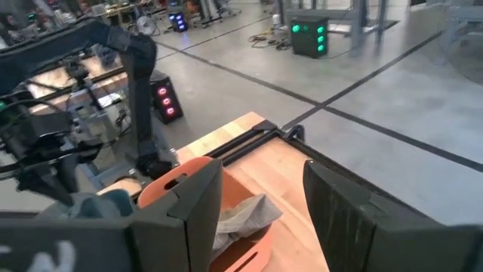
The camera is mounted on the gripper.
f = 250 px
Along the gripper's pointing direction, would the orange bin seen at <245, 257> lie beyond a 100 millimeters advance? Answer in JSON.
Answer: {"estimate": true}
